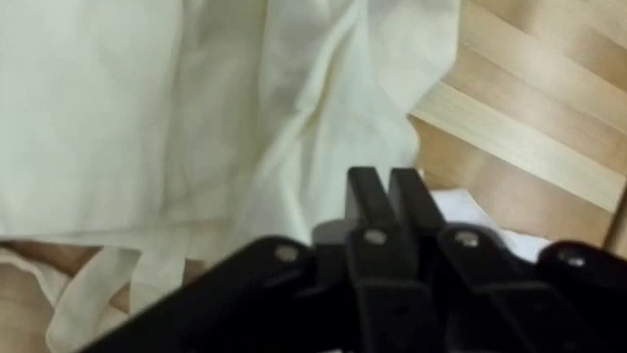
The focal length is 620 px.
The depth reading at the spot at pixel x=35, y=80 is twenty-seven centimetres.
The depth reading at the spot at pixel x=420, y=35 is thirty-five centimetres.
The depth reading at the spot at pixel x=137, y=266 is thirty-two centimetres.
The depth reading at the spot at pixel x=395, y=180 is sixteen centimetres.
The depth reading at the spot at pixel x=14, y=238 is twenty-seven centimetres.
